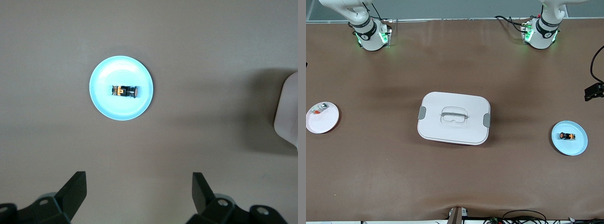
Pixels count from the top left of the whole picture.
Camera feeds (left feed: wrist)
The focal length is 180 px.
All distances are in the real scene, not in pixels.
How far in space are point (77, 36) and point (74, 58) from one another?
6.1cm

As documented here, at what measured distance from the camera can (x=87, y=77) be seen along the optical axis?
53.6 cm

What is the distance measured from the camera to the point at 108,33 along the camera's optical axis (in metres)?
0.507

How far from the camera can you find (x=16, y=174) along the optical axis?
61.7cm

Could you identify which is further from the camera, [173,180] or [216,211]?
[173,180]

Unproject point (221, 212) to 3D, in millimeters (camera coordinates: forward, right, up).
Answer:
(96, 38, -53)

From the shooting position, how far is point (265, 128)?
1.797ft

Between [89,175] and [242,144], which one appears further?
[89,175]

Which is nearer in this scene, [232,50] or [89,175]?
[232,50]

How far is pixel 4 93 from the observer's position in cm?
55.6

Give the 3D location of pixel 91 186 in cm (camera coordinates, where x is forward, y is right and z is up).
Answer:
(61.5, -20.2, -24.6)

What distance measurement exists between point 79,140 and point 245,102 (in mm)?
528

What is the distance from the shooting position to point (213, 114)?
0.545m

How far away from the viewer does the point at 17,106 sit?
22.21 inches

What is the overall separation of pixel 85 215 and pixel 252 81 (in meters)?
0.708

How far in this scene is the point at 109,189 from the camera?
61.5cm

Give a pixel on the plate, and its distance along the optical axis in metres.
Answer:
(105,105), 0.546 metres

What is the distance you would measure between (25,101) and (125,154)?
0.355 meters
